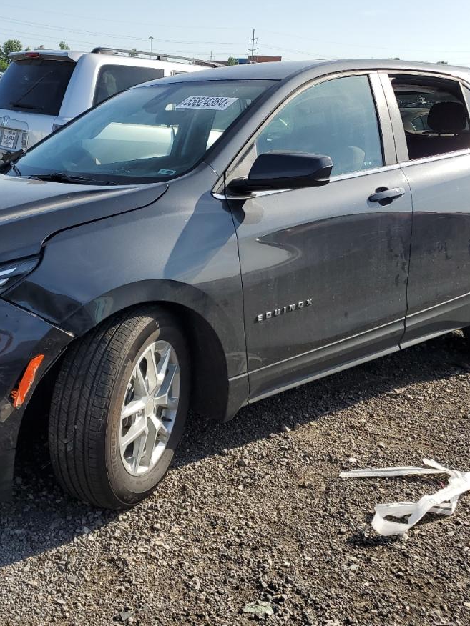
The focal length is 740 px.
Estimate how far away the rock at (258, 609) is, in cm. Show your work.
Opposite edges: (243, 612), (272, 606)
Physical size ≈ 9.5 cm
Size in pixels = sqrt((272 - 243)^2 + (612 - 606)^2) = 30 px
Depth = focal length * physical size / size in pixels = 740 * 9.5 / 30 = 234.3 cm
